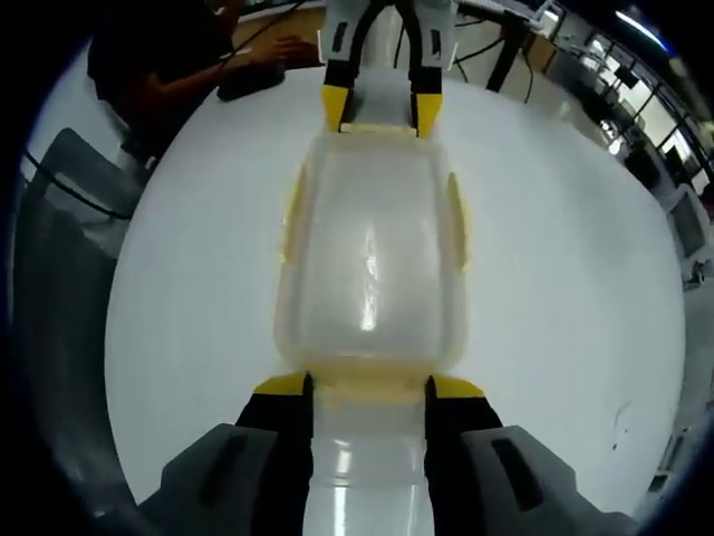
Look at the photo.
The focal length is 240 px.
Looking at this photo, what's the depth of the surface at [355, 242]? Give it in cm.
14.9

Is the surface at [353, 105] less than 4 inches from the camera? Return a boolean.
false

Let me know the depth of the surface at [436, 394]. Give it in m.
0.086

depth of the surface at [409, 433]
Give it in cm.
11.7

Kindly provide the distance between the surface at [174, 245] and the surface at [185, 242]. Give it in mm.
15

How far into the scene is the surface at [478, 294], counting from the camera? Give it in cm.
14.5

